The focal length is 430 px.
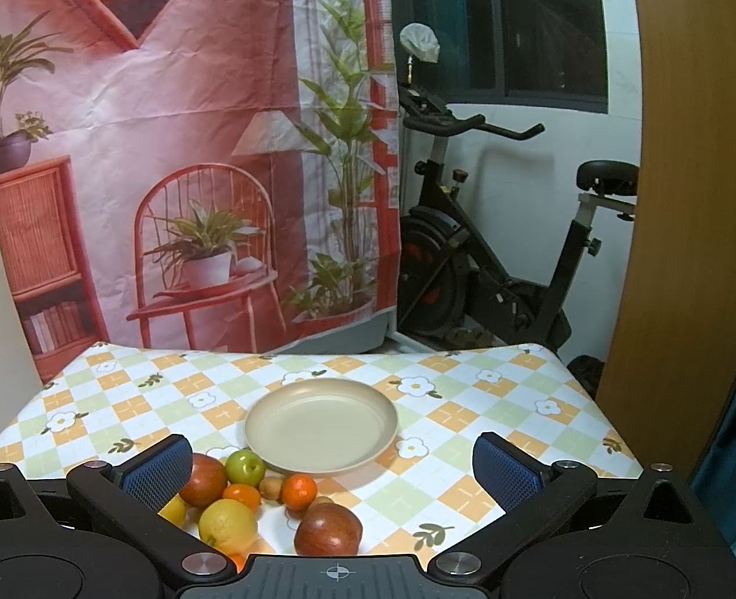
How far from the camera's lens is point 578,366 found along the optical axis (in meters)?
1.45

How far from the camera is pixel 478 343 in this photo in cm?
168.1

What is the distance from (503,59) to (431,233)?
82.7 centimetres

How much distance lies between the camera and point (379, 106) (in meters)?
1.34

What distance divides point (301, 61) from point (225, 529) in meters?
1.19

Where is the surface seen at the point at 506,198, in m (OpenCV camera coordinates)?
(0.540, -0.394, 1.593)

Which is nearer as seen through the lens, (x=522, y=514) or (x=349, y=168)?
(x=522, y=514)

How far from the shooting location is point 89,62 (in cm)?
73.8

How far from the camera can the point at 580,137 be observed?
129.5 cm

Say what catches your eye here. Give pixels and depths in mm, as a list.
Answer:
- table [526,423]: 544 mm
- small brown fruit [270,488]: 421 mm
- red apple [202,479]: 394 mm
- green apple [246,467]: 428 mm
- beige plate [321,423]: 552 mm

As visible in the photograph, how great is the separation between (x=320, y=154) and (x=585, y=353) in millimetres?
1175

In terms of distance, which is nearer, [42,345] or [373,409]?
[373,409]

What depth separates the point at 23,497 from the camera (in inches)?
2.21

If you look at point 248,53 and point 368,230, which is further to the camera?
point 368,230

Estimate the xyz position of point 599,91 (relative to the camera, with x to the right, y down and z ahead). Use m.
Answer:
(0.825, -0.744, 1.243)

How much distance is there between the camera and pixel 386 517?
16.12 inches

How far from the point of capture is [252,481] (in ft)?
1.40

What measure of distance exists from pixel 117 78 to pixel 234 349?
32.69 inches
